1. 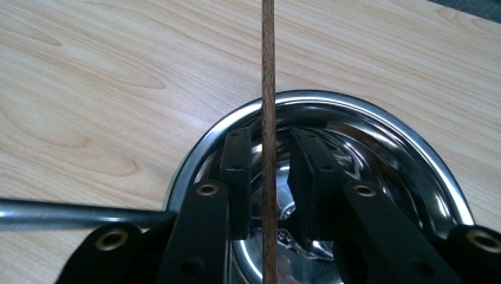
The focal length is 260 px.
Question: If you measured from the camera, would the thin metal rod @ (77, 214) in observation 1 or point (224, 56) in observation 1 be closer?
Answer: The thin metal rod @ (77, 214) in observation 1 is in front.

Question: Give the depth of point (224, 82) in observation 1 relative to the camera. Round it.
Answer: It's about 20cm away.

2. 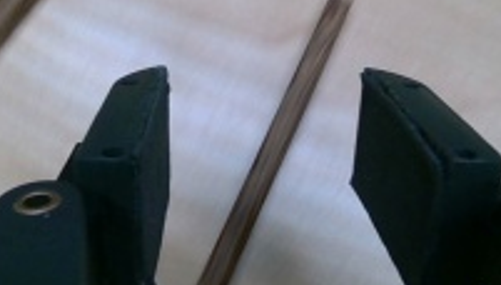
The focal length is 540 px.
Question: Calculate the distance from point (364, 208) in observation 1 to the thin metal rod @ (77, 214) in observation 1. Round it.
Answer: My estimate is 8cm.

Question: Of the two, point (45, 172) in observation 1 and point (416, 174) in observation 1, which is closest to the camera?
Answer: Point (416, 174) in observation 1, by the look of it.

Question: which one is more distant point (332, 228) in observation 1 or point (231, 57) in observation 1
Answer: Point (231, 57) in observation 1 is the more distant one.

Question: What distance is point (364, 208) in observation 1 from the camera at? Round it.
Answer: It's roughly 6cm from the lens.

